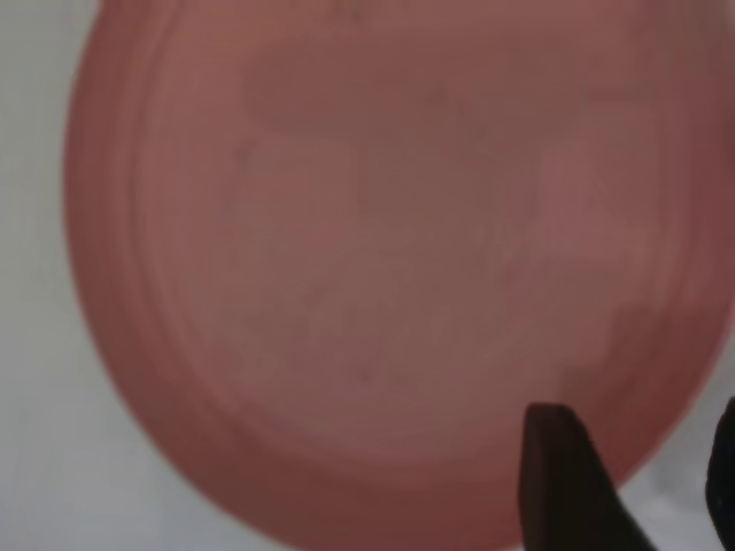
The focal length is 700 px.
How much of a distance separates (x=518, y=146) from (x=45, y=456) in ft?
0.71

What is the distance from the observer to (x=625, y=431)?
18.1cm

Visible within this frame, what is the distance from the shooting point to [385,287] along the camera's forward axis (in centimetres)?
20.7

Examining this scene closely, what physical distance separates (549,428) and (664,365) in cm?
7.9

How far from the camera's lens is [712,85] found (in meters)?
0.17

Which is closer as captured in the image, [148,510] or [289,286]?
[289,286]

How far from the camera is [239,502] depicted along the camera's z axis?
8.94 inches

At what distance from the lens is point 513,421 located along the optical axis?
0.636 feet

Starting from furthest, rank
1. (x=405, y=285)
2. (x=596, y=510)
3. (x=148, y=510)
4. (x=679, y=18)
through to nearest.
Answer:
(x=148, y=510), (x=405, y=285), (x=679, y=18), (x=596, y=510)

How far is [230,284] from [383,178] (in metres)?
0.06

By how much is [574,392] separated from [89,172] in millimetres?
177

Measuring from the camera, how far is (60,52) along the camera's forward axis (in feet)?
0.83

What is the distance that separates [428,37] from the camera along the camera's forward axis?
0.635 feet

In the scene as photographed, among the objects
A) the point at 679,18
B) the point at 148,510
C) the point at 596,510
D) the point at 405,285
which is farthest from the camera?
the point at 148,510

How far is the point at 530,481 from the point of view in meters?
0.12

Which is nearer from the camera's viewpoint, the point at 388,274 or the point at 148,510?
the point at 388,274

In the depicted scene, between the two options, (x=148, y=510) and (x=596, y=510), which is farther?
(x=148, y=510)

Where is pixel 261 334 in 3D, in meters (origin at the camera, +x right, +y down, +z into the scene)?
(-0.032, 0.017, 0.227)

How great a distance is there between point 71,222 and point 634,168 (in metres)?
0.19

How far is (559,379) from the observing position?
18.7 cm

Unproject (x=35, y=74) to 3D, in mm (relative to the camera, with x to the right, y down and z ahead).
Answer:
(-120, -77, 260)

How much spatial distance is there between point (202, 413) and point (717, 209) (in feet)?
0.55

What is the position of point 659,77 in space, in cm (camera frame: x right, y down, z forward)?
(7.2, -4.9, 17.0)
